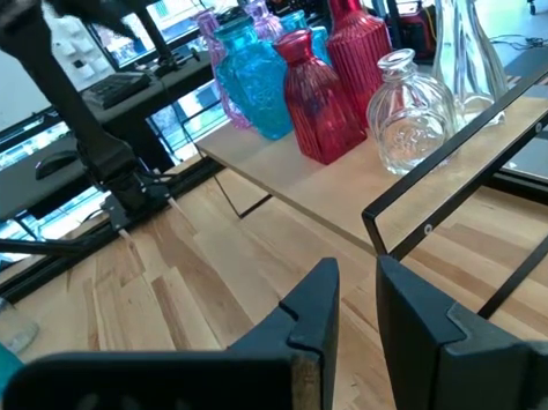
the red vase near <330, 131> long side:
4in
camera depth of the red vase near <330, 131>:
13in
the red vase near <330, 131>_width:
2in
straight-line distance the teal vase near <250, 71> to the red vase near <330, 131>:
5in
